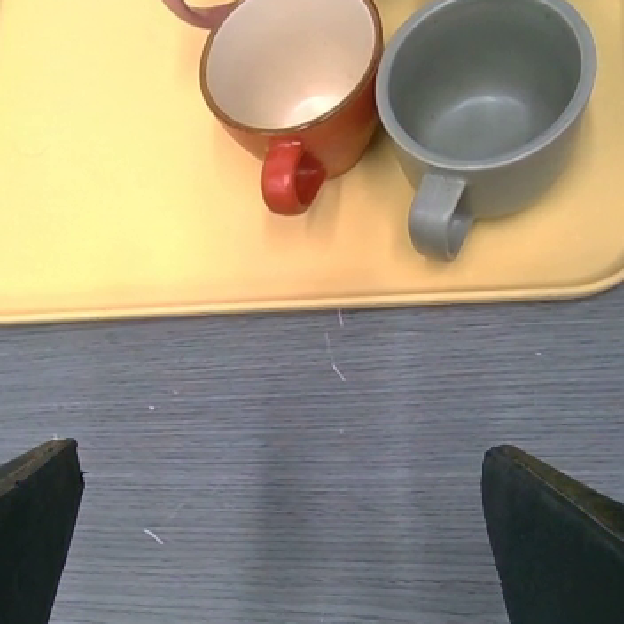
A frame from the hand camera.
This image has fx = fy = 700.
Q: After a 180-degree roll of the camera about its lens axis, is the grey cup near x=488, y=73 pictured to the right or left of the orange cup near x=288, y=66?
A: left
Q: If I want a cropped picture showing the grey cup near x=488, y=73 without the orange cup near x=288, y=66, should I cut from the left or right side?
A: left
